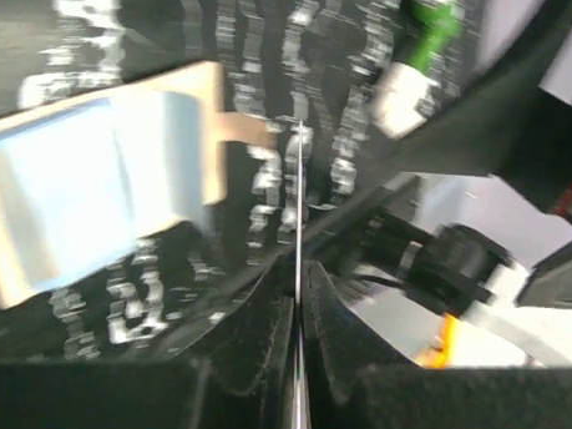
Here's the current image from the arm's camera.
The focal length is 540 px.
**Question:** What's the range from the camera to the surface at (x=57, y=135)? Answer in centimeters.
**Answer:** Close to 27.8 cm.

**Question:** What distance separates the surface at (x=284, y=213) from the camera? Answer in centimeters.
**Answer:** Its depth is about 48.0 cm.

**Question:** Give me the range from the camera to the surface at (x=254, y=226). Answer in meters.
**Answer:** It's 0.454 m away.

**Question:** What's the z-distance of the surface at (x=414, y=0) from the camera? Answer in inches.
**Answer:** I'd say 18.8 in.

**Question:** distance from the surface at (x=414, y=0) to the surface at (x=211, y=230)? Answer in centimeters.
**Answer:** Looks like 27.5 cm.

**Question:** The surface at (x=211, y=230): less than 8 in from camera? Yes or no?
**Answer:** no

